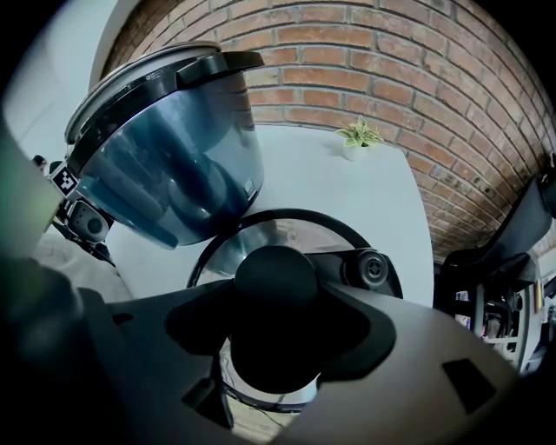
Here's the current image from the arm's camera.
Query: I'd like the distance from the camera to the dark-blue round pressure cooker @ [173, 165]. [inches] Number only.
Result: 3.3
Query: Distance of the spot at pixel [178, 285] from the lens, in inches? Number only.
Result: 5.5
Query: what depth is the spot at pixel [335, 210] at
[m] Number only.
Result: 0.195
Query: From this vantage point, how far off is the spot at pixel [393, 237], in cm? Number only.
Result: 16.2
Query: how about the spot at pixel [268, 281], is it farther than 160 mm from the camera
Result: No.
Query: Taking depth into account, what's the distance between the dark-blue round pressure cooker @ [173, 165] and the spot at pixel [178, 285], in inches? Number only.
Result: 6.0
